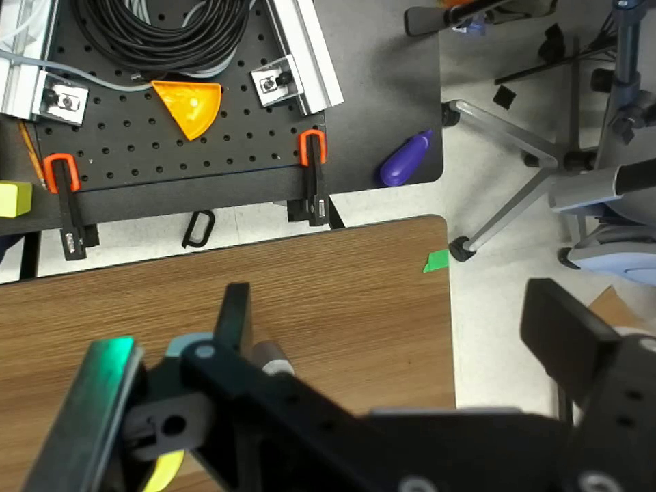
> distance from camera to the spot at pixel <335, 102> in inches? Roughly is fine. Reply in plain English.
The depth is 23 inches.
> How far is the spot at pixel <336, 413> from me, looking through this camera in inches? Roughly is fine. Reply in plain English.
It's about 3 inches away.
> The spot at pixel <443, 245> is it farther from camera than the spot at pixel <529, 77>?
no
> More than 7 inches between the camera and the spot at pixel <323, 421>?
no
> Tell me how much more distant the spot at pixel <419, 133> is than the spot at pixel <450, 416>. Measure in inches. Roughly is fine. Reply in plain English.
By about 22 inches.
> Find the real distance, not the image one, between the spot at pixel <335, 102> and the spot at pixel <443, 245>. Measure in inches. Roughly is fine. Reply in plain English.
It's about 10 inches.
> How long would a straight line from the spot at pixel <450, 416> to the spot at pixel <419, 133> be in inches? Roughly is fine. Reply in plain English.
That's roughly 23 inches.
